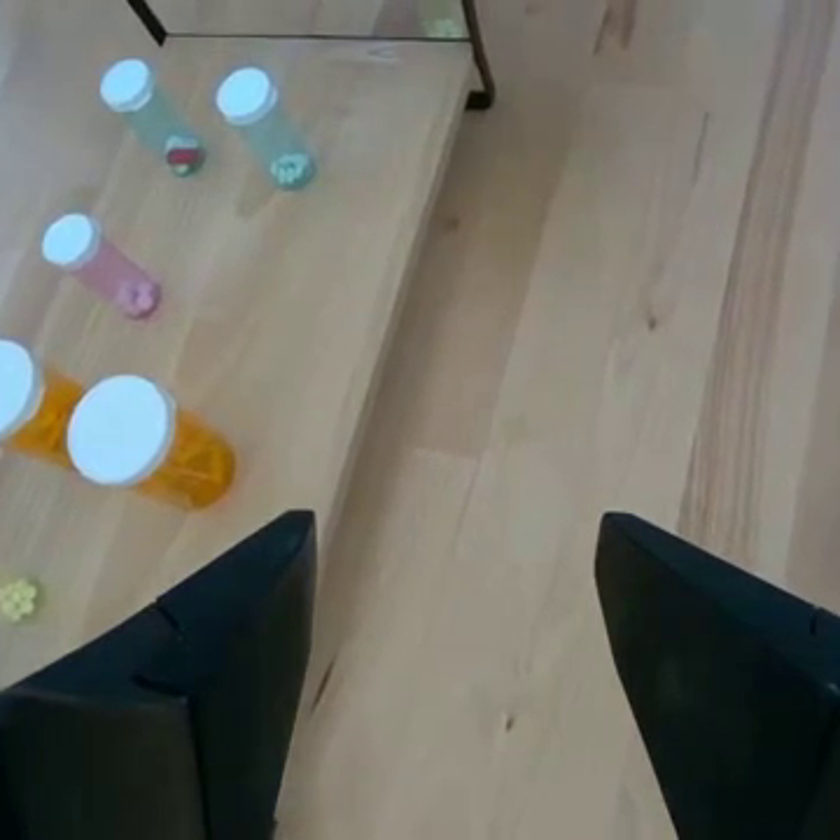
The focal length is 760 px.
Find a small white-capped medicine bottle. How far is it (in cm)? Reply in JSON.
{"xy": [248, 101], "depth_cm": 33.8}
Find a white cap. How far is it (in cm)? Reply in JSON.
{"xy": [124, 423], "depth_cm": 29.7}
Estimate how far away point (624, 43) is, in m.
0.426
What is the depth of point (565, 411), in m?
0.368
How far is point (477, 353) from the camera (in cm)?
38.9
